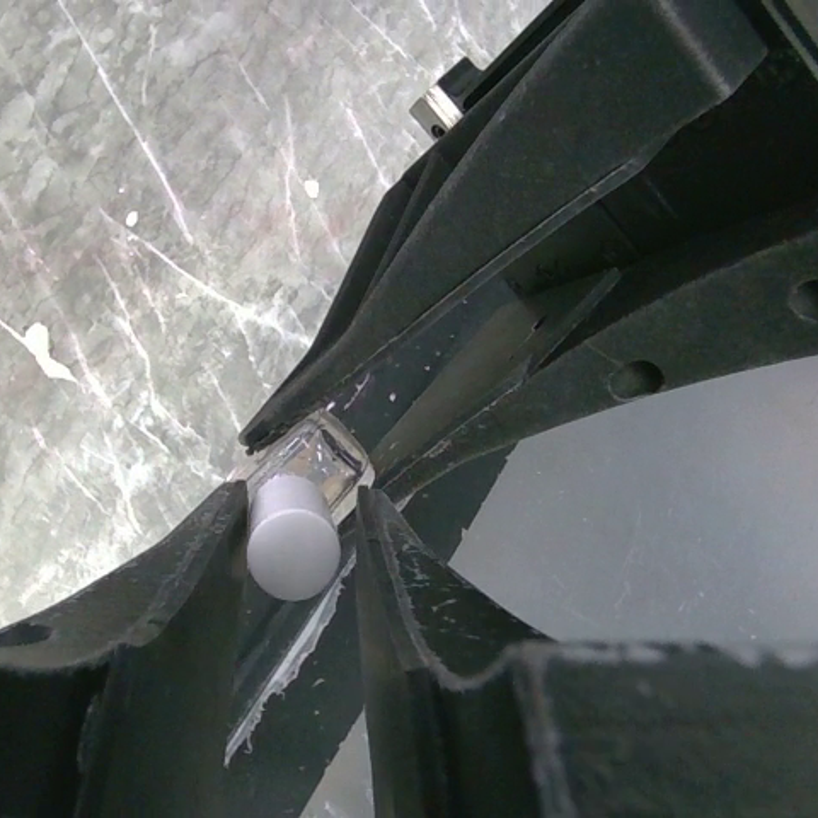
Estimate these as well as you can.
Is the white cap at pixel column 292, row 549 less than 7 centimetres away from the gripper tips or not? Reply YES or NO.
YES.

